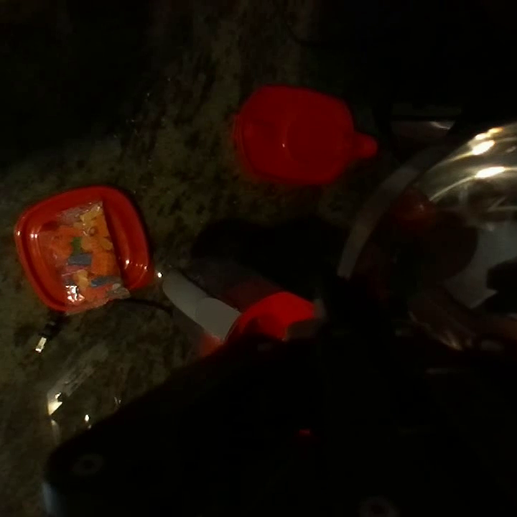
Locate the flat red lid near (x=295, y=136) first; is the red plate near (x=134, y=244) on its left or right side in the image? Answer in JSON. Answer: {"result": "left"}
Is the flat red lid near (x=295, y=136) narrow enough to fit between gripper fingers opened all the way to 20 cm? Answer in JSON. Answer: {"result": true}
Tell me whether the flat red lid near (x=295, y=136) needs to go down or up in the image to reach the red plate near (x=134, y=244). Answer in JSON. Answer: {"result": "down"}
